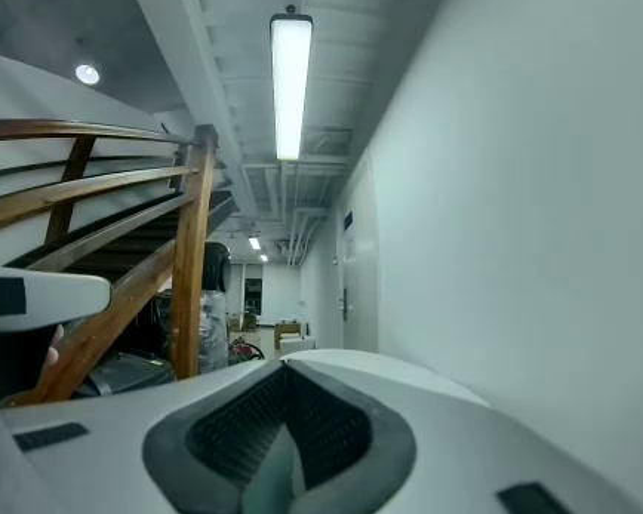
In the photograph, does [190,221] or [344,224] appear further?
[344,224]

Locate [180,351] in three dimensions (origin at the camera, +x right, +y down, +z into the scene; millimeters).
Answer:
(-767, 535, 1043)

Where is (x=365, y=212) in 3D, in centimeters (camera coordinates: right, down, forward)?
(29.1, -29.2, 148.0)

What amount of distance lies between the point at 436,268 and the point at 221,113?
4.860ft

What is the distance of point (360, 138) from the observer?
1.468 meters

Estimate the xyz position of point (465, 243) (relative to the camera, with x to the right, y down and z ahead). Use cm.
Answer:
(45.4, -4.0, 66.3)

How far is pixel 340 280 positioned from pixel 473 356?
1554mm

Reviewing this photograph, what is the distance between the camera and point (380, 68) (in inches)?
41.57

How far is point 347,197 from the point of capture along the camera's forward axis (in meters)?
1.844

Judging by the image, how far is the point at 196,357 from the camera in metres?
1.136

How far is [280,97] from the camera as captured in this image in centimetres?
103.5

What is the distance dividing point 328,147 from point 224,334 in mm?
1782

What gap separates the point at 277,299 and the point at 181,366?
276.9cm

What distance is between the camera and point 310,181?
213.7 centimetres

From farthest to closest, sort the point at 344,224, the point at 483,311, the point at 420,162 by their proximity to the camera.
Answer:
the point at 344,224 > the point at 420,162 > the point at 483,311

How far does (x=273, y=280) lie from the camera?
12.563 ft

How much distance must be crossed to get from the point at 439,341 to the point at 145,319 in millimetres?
1648

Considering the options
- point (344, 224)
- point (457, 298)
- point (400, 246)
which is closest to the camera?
point (457, 298)

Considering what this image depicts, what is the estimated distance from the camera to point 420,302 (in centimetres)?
91.2

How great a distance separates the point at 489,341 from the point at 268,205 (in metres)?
2.660

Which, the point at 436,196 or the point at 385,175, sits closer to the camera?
the point at 436,196

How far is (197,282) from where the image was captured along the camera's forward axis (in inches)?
45.98

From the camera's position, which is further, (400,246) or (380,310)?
(380,310)
